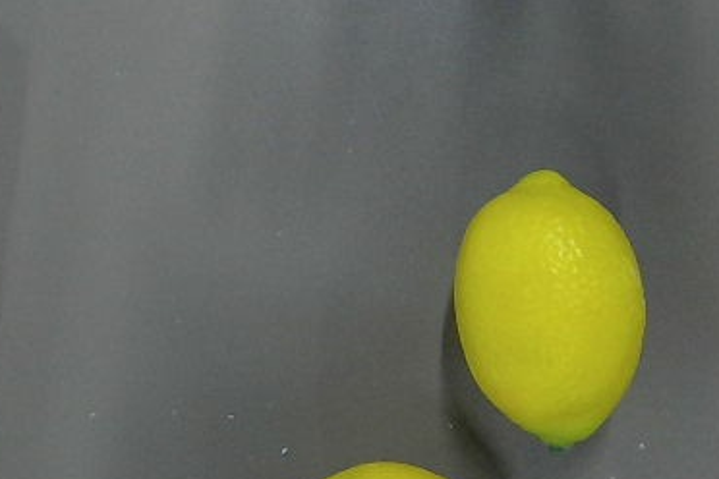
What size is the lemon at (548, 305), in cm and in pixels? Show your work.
True span ≈ 7.2 cm
Edge pixels: (470, 227), (629, 385)
Apparent span = √((629 − 470)² + (385 − 227)²) = 224 px
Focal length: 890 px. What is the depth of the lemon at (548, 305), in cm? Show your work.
Depth = focal length × true span / apparent span = 890 × 7.2 / 224 = 28.6 cm
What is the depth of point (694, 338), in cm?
34.1
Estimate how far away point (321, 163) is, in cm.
36.6
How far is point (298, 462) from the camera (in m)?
0.345
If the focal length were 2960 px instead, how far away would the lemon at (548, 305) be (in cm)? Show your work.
Depth = focal length × true span / apparent span = 2960 × 7.2 / 224 = 95.1 cm
